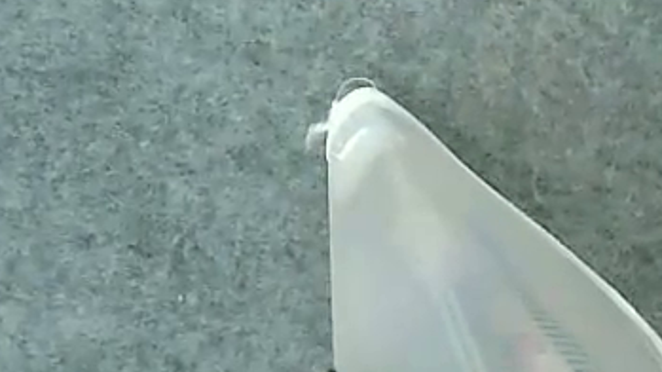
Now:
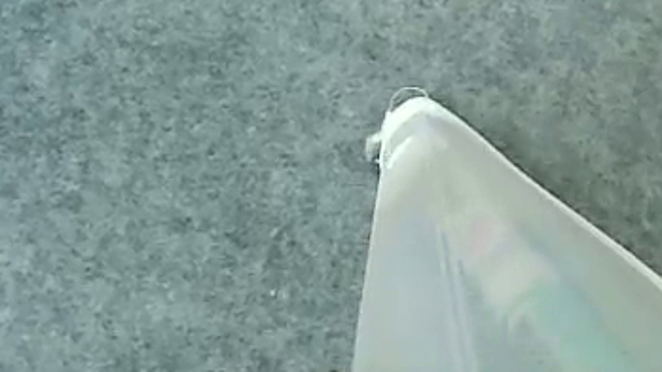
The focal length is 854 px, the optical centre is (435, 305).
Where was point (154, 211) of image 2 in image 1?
[57, 230]
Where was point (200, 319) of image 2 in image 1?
[112, 331]
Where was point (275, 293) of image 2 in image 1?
[183, 298]
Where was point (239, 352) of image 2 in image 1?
[154, 358]
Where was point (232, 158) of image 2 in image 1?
[128, 172]
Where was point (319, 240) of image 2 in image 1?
[220, 243]
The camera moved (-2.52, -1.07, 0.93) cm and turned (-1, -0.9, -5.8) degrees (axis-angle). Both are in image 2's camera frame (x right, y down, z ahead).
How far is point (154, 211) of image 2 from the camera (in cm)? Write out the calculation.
Same point in image 1: (57, 230)
Lens distortion: small
Corrected for the turn = (57, 230) rotated by (1, 0.9, 5.8) degrees = (82, 179)
Shift in x = 82 - 154 = -72 px
Pixels from centre = 82 - 435 = -353 px
Depth = (focal length · move right - pixels from centre · move ahead) / shift = (854 · (-2.52) - (-353) · 0.93) / (-72) = (-2152.08 - (-328.29)) / (-72) = -1823.79 / (-72) = 25.3 cm
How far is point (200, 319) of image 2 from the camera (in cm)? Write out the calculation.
Same point in image 1: (112, 331)
Lens distortion: small
Corrected for the turn = (112, 331) rotated by (1, 0.9, 5.8) degrees = (127, 284)
Shift in x = 127 - 200 = -73 px
Pixels from centre = 127 - 435 = -308 px
Depth = (focal length · move right - pixels from centre · move ahead) / shift = (854 · (-2.52) - (-308) · 0.93) / (-73) = (-2152.08 - (-286.44)) / (-73) = -1865.64 / (-73) = 25.6 cm
